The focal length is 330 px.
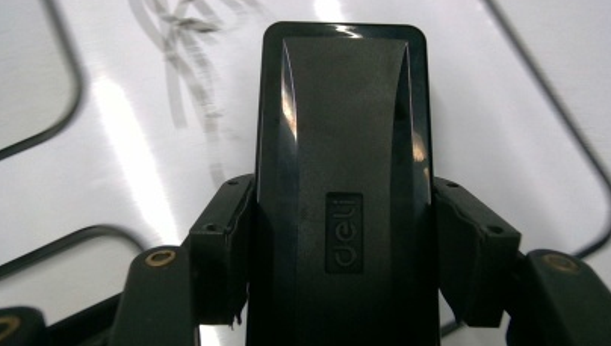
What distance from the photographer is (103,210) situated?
114mm

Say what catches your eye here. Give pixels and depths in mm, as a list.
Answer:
- eraser [341,189]: 76 mm

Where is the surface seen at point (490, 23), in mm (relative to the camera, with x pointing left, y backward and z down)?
(-75, -132, -61)

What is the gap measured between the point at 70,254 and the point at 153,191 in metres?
0.035

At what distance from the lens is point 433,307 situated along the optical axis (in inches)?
2.88

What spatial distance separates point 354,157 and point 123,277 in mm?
91

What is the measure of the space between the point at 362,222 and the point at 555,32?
12.9 cm

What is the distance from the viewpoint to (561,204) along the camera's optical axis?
119 millimetres

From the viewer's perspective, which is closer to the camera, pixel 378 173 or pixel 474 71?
pixel 378 173

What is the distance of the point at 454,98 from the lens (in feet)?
0.411

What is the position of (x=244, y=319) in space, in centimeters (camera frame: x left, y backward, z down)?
(1.8, -9.5, 4.3)

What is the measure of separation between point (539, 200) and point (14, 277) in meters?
0.185

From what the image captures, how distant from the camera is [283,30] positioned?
8.6 centimetres

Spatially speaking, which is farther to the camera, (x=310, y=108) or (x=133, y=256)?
(x=133, y=256)

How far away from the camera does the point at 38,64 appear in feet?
0.419

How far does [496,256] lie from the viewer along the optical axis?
0.061 m

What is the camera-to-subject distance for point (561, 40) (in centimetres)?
13.4

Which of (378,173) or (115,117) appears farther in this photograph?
(115,117)
